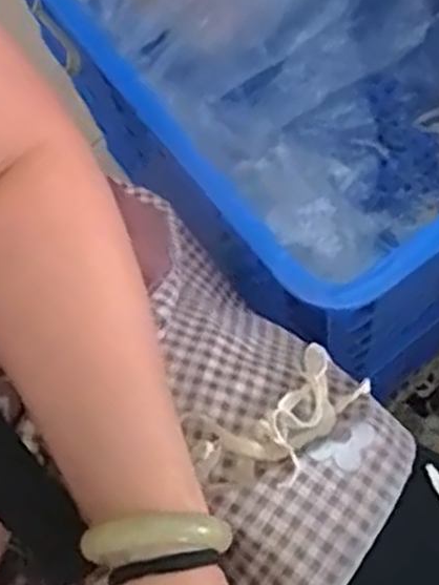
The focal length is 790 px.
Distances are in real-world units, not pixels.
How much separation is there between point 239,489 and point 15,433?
115 millimetres

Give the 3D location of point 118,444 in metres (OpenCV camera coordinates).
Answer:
(-0.044, 0.066, 0.358)

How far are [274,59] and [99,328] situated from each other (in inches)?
24.11

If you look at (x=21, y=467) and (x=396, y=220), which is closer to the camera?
(x=21, y=467)

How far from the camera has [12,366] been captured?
1.250ft

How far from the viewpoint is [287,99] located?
90.5 cm

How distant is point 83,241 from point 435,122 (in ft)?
1.923

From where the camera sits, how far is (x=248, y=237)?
20.91 inches

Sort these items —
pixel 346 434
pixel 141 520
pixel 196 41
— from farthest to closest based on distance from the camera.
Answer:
pixel 196 41, pixel 346 434, pixel 141 520

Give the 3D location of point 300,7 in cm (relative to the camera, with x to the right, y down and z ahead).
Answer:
(9.4, -33.0, 88.6)

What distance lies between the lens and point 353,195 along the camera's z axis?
0.831 metres

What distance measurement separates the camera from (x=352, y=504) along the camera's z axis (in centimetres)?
37.8

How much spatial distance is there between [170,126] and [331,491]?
0.288m

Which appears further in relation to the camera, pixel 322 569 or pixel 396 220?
pixel 396 220

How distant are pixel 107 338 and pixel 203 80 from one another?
0.547 meters

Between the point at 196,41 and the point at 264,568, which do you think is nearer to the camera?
the point at 264,568

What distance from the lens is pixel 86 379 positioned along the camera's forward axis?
364 millimetres

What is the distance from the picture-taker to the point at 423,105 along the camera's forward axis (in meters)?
0.855

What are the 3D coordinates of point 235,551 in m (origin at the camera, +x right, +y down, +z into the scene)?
(0.008, 0.119, 0.376)

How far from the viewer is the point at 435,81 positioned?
84.3 centimetres

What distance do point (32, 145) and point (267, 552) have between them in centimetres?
21.5

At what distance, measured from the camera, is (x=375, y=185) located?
0.844m

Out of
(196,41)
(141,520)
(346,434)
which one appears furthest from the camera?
(196,41)
